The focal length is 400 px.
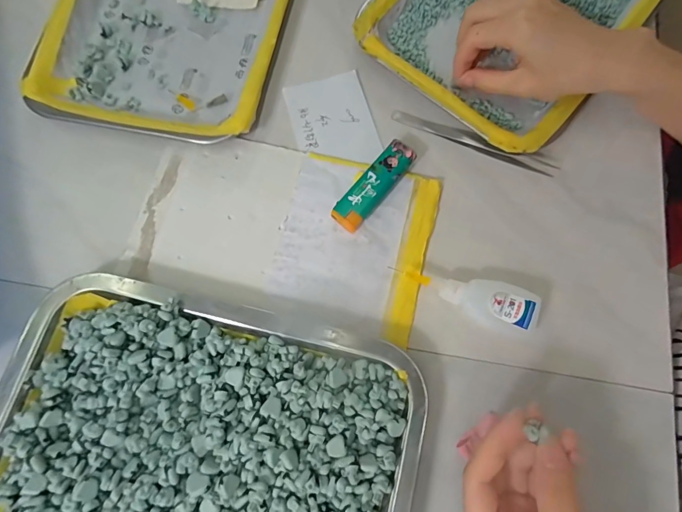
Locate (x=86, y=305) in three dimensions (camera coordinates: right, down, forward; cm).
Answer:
(-17.3, 3.4, 28.2)

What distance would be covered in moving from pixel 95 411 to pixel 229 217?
15.1 cm

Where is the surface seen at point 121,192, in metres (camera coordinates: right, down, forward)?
(-0.169, -0.049, 0.319)

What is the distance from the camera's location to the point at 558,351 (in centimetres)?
27.1

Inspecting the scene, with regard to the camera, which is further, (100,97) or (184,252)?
(100,97)

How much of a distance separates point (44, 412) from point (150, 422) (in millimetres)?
61

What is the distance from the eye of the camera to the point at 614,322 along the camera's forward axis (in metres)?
0.28

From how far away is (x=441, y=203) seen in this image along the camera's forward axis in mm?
306

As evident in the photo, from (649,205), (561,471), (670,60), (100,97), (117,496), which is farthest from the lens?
(100,97)

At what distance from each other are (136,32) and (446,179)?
0.978 feet

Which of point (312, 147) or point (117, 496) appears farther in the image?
point (312, 147)

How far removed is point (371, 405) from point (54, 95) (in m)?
0.34

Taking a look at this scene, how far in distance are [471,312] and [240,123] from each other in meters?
0.22

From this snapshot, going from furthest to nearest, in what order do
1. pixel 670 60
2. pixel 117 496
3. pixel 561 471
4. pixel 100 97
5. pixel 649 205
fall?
pixel 100 97 → pixel 649 205 → pixel 670 60 → pixel 117 496 → pixel 561 471

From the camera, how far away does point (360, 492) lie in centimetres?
23.1

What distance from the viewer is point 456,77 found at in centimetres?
32.1

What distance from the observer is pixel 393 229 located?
0.974 ft

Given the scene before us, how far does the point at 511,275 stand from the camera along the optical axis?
0.943 feet

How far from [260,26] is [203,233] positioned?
0.20 metres

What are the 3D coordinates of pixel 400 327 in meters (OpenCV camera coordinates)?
(0.042, 0.050, 0.279)

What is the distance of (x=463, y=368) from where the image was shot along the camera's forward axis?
0.27 m

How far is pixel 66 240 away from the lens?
31.1 cm

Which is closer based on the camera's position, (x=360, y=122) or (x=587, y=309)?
(x=587, y=309)
